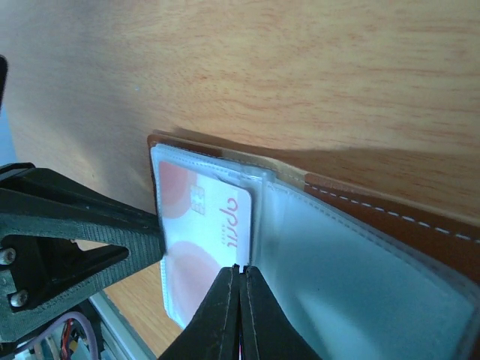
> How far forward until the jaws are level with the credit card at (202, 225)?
2.3 centimetres.
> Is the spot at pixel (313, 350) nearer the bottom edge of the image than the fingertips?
Yes.
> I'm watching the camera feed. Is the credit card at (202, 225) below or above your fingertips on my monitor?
Above.
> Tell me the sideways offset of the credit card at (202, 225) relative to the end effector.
Left: 1.5 centimetres.
